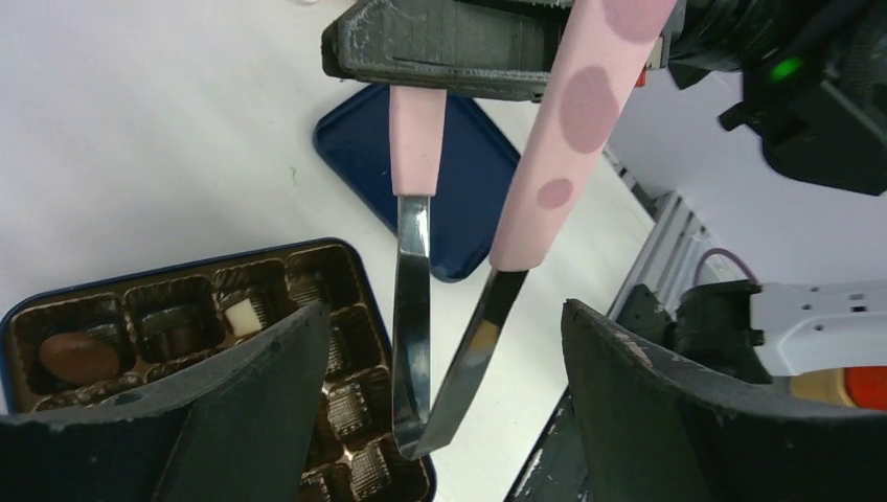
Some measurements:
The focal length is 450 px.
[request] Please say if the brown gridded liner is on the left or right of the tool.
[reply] left
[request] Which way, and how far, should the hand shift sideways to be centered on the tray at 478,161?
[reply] 0.033 m right
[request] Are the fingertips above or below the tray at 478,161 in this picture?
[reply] below
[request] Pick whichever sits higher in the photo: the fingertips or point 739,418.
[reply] the fingertips
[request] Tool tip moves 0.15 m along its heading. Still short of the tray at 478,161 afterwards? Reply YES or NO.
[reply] YES
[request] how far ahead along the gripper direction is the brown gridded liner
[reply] 0.046 m
